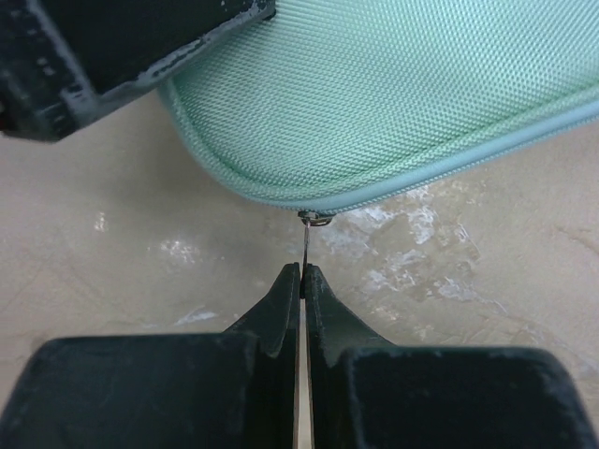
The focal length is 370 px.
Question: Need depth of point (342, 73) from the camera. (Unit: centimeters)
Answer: 11.0 centimeters

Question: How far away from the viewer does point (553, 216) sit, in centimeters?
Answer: 21.1 centimeters

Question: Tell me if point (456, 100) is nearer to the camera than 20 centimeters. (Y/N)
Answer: Y

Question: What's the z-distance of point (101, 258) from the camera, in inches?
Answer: 8.3 inches

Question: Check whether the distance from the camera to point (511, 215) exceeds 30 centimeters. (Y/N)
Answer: N

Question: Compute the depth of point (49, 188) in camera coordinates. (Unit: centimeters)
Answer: 20.6 centimeters

